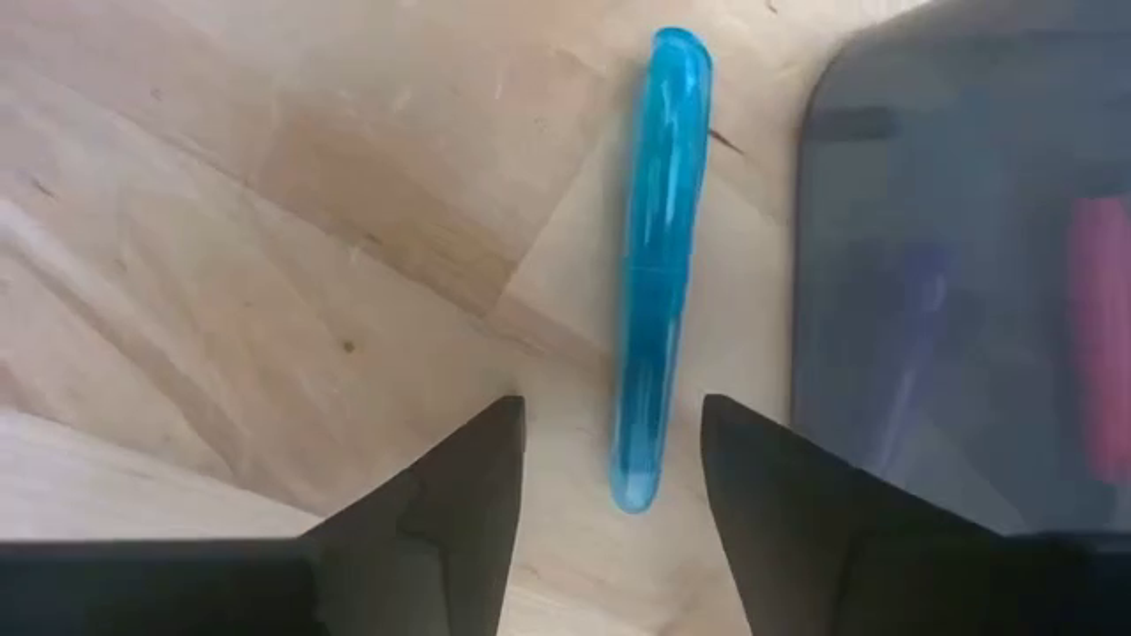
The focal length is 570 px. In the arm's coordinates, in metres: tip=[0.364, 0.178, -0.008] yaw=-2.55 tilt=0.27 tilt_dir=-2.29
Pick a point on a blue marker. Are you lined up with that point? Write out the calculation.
Blue marker: pixel (660, 265)
Where the gripper would land: (615, 418)
Error right in the picture: about 0.006 m
Error up in the picture: about 0.029 m
Picture right, in the arm's axes = (cos(yaw), sin(yaw)) = (cos(-2.55), sin(-2.55)) = (-0.830, -0.558)
Picture up, in the arm's axes = (-sin(yaw), cos(yaw)) = (0.558, -0.830)
Move = error right * picture right + error up * picture up = 0.006 * (-0.830, -0.558) + 0.029 * (0.558, -0.830) = (0.011, -0.027) m
Target = tip + move = (0.364, 0.178) + (0.011, -0.027) = (0.375, 0.151) m
Length of the move = sqrt(0.011^2 + (-0.027)^2) = 0.029 m
Lined up (within 0.02 m)? 0.029 >= 0.02, so no
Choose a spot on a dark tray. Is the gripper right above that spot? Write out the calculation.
Dark tray: pixel (964, 248)
Where the gripper would land: (615, 418)
Error right in the picture: about 0.072 m
Error up in the picture: about 0.031 m
Picture right, in the arm's axes = (cos(yaw), sin(yaw)) = (cos(-2.55), sin(-2.55)) = (-0.830, -0.558)
Picture up, in the arm's axes = (-sin(yaw), cos(yaw)) = (0.558, -0.830)
Move = error right * picture right + error up * picture up = 0.072 * (-0.830, -0.558) + 0.031 * (0.558, -0.830) = (-0.042, -0.066) m
Target = tip + move = (0.364, 0.178) + (-0.042, -0.066) = (0.322, 0.112) m
Length of the move = sqrt((-0.042)^2 + (-0.066)^2) = 0.078 m
Lined up (within 0.02 m)? 0.078 >= 0.02, so no
